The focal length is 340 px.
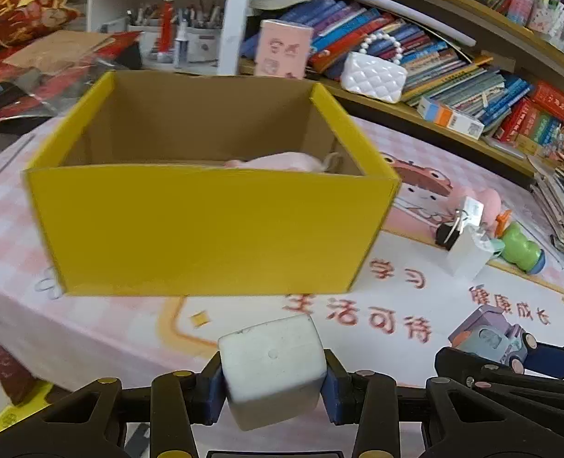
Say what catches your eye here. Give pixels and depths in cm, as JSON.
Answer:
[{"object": "white cube", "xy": [273, 379], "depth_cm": 11.3}, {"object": "truck", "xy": [493, 340], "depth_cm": 15.7}, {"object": "yellow box", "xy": [207, 229], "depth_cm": 21.8}]

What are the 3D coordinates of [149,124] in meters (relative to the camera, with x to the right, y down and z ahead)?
(-0.151, -0.125, 0.367)

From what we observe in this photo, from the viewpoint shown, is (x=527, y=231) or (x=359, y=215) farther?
(x=527, y=231)

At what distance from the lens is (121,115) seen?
348 mm

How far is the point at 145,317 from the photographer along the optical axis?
0.777ft

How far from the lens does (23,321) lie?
22.9 centimetres

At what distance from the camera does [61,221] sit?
0.620ft

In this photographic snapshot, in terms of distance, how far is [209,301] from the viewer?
26.0cm

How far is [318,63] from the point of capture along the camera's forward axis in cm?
68.6

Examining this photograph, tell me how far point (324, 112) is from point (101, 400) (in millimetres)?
332

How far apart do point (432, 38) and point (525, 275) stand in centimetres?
52.2

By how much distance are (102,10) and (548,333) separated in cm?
112.9

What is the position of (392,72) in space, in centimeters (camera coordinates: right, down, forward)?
(22.1, -32.3, 62.5)

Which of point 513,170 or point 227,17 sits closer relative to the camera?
point 227,17

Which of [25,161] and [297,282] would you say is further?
[25,161]

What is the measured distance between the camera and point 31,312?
21.8 centimetres

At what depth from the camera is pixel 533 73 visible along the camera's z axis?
2.127 feet

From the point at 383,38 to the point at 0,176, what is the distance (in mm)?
710
